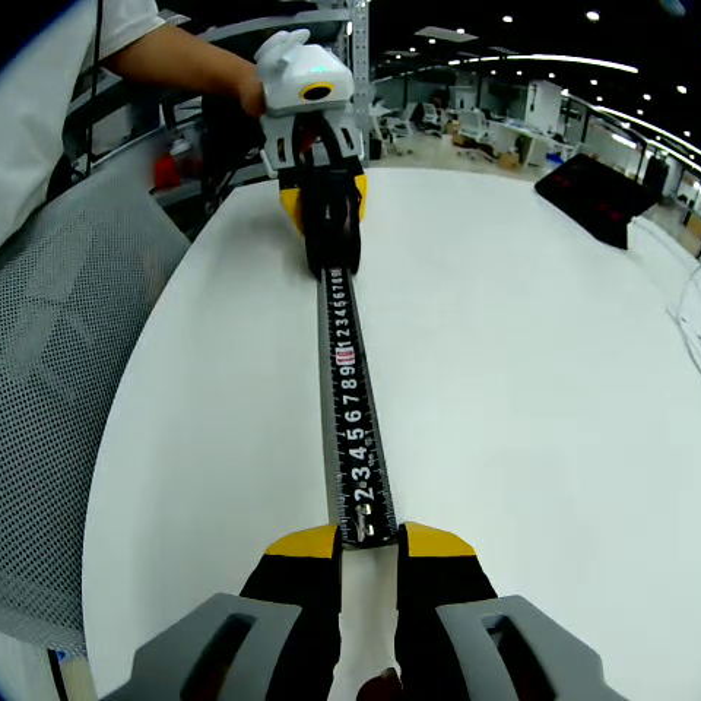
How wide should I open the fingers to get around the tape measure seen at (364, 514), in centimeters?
2.6 cm

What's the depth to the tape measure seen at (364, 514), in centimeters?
11.8 cm

